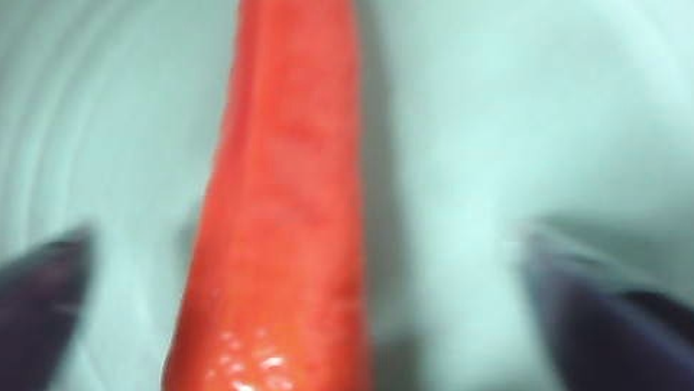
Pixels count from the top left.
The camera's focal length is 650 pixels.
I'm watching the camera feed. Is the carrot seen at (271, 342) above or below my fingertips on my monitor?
Below
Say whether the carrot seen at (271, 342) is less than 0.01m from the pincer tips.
No
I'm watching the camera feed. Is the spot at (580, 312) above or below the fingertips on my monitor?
Below
